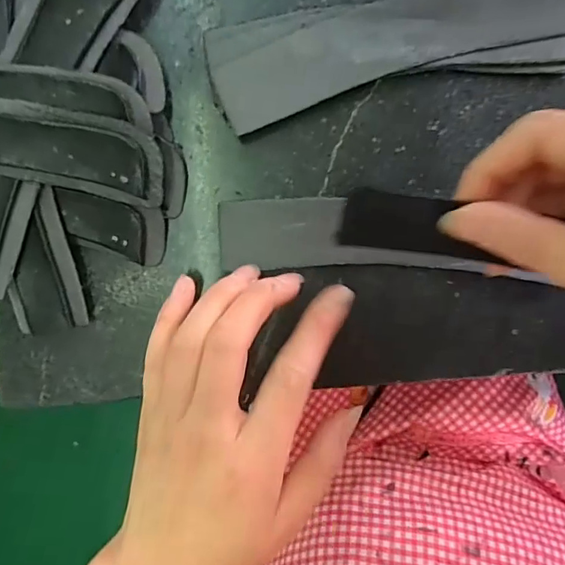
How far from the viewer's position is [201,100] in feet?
0.772

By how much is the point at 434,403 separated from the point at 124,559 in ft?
0.730

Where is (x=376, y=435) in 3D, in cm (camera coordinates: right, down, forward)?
(6.7, 10.9, 34.6)

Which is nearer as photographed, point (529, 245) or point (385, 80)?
point (529, 245)

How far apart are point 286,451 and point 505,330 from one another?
0.442 ft

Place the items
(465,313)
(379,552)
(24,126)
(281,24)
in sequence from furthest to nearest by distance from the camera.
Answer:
1. (379,552)
2. (465,313)
3. (281,24)
4. (24,126)

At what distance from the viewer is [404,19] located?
225mm

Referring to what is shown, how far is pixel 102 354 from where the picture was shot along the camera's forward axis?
0.817ft

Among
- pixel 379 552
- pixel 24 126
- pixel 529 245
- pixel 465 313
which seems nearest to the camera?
pixel 529 245

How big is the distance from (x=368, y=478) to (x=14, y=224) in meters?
0.269

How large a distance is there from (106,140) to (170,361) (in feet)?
0.336

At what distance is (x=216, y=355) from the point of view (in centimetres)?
20.4

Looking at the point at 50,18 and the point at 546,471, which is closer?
the point at 50,18

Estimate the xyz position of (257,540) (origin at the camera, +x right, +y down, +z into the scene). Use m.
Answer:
(-0.011, 0.113, 0.212)

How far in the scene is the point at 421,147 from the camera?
9.56 inches

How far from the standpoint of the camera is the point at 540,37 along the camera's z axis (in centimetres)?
23.3

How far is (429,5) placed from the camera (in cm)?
22.4

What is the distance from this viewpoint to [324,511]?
32.2 centimetres

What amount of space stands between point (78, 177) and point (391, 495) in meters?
0.275

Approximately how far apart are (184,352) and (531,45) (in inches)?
8.73

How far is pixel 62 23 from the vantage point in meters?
0.209

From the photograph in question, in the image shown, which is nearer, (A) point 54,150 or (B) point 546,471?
(A) point 54,150

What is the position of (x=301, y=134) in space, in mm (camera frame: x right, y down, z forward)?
(9, -75, 240)
